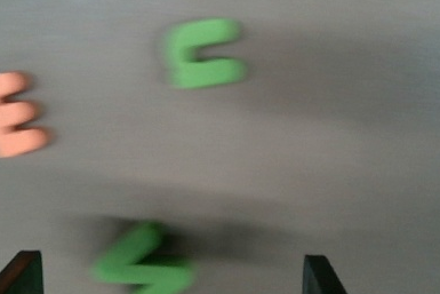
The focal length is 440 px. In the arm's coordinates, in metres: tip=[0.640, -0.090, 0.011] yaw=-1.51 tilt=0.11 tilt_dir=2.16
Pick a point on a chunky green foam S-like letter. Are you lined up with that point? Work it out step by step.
Chunky green foam S-like letter: pixel (140, 270)
Going straight down, the gripper lands at: (177, 263)
Error right in the picture: about -0.014 m
Error up in the picture: about -0.002 m
Picture right, in the arm's axes = (cos(yaw), sin(yaw)) = (cos(-1.51), sin(-1.51)) = (0.061, -0.998)
Picture up, in the arm's axes = (-sin(yaw), cos(yaw)) = (0.998, 0.061)
Move = error right * picture right + error up * picture up = -0.014 * (0.061, -0.998) + (-0.002) * (0.998, 0.061) = (-0.003, 0.014) m
New position = tip + move = (0.640, -0.090) + (-0.003, 0.014) = (0.637, -0.076) m
Length of the move = sqrt((-0.003)^2 + 0.014^2) = 0.014 m
Lined up (within 0.02 m)? 0.014 < 0.02, so yes
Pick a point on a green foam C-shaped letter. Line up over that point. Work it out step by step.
Green foam C-shaped letter: pixel (203, 72)
Going straight down, the gripper lands at: (177, 263)
Error right in the picture: about 0.013 m
Error up in the picture: about 0.074 m
Picture right, in the arm's axes = (cos(yaw), sin(yaw)) = (cos(-1.51), sin(-1.51)) = (0.061, -0.998)
Picture up, in the arm's axes = (-sin(yaw), cos(yaw)) = (0.998, 0.061)
Move = error right * picture right + error up * picture up = 0.013 * (0.061, -0.998) + 0.074 * (0.998, 0.061) = (0.075, -0.008) m
New position = tip + move = (0.640, -0.090) + (0.075, -0.008) = (0.715, -0.098) m
Length of the move = sqrt(0.075^2 + (-0.008)^2) = 0.075 m
Lined up before the move (within 0.02 m)? 0.075 >= 0.02, so no
